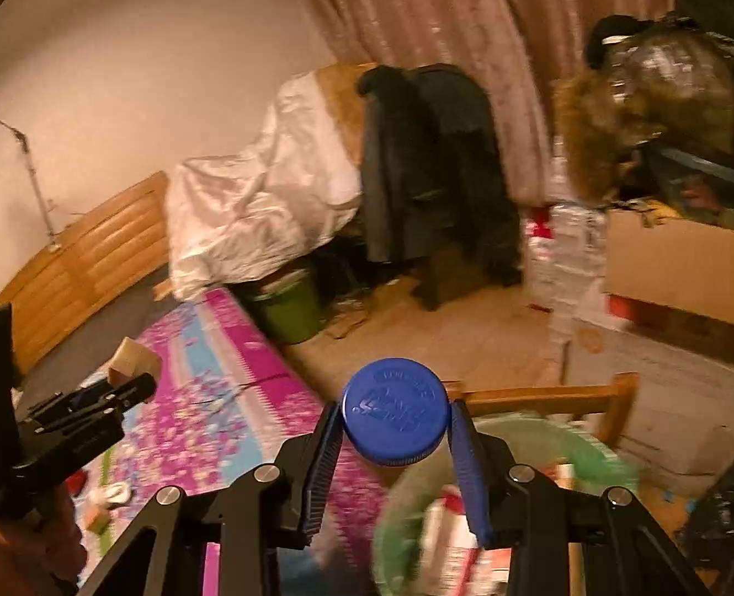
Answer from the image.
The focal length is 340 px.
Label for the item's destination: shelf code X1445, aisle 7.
**Question:** what is distance of the spot at (400, 553) to the camera
Measure in cm. Answer in JSON.
**Answer:** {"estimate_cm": 25.0}

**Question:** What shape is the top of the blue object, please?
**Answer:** Round

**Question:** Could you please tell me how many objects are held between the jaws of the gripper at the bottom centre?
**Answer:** One

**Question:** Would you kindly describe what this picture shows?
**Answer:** A black gripper holds a blue cap in a cluttered room, with a brightly patterned cover on the left, a green container below, and clothes and cardboard boxes in the background.

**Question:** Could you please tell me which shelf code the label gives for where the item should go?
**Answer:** X1445

**Question:** Give me the depth of the spot at (133, 359). Measure in cm. Answer in JSON.
**Answer:** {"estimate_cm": 22.3}

**Question:** distance from the spot at (133, 359) to the point at (351, 58)? Measure in cm. Answer in JSON.
**Answer:** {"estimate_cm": 207.6}

